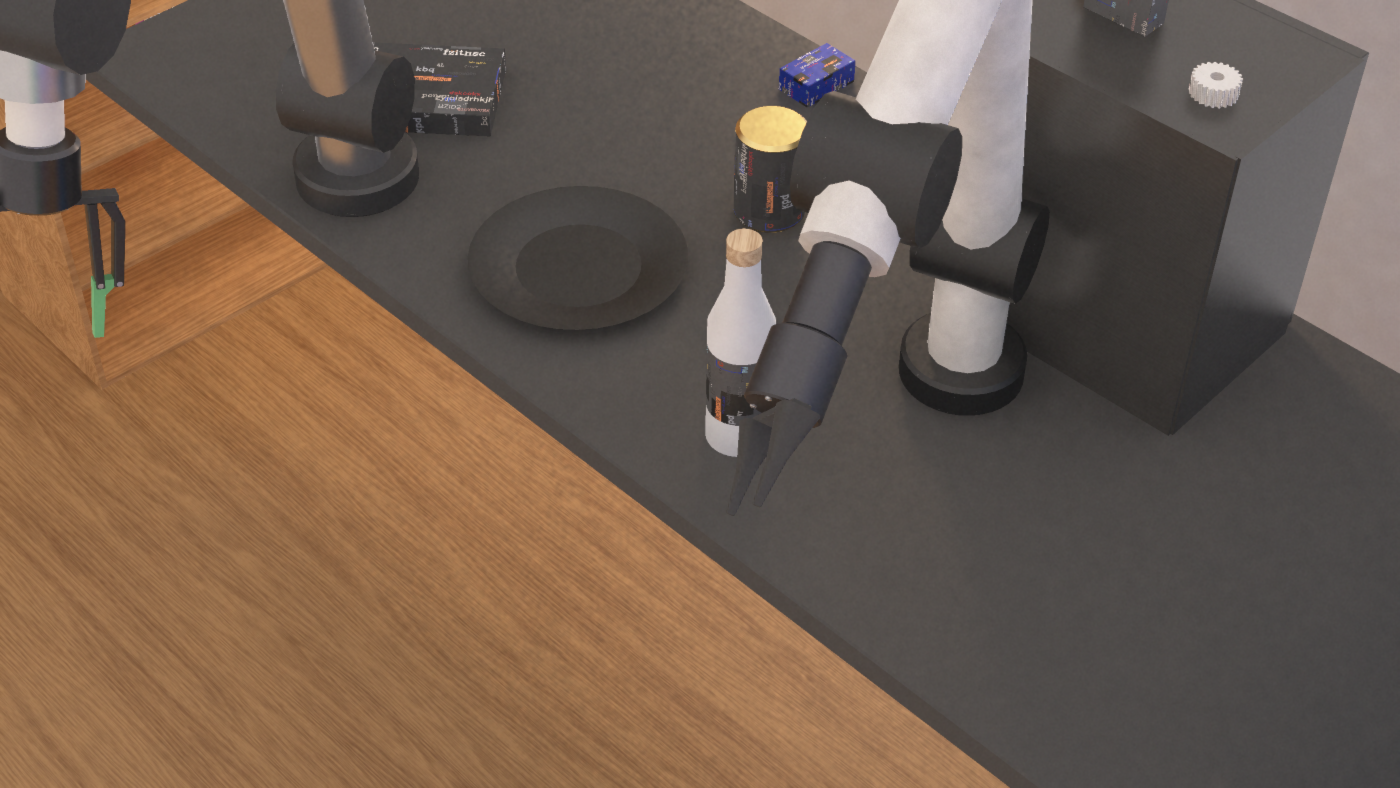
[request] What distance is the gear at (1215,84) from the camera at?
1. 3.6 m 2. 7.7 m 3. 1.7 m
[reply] 3
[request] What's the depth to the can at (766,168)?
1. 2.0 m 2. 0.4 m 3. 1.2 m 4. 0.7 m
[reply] 1
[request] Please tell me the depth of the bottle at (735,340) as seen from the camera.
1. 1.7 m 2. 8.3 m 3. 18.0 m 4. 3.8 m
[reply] 1
